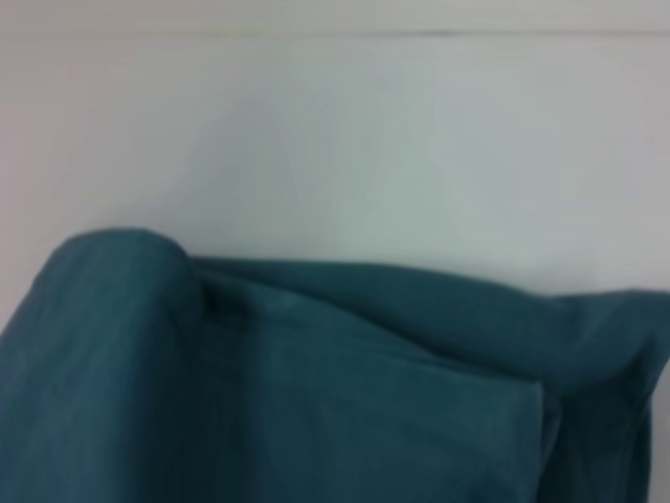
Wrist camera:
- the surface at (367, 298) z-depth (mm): 266
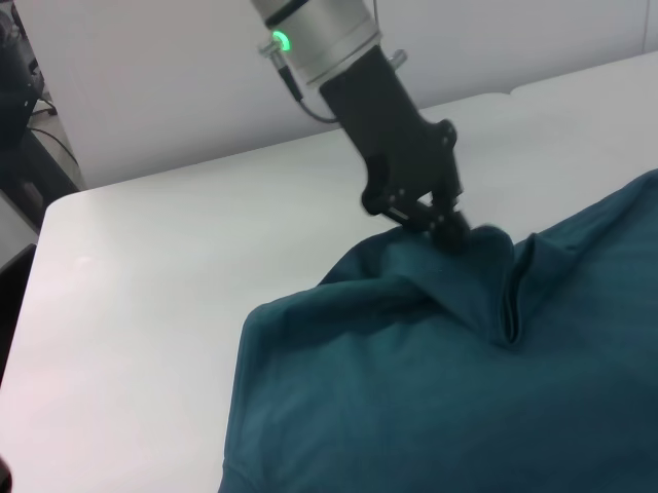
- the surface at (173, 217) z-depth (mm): 655
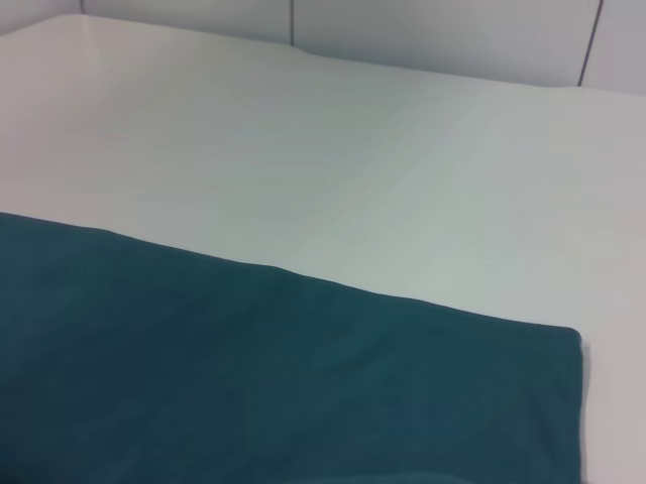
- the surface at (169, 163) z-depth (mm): 560
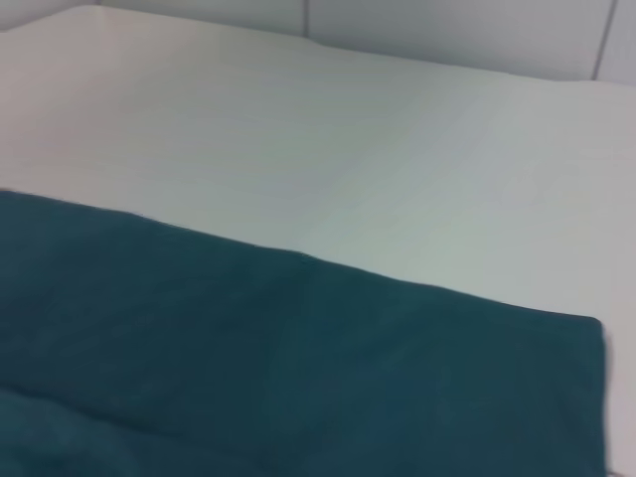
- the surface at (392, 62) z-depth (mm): 779
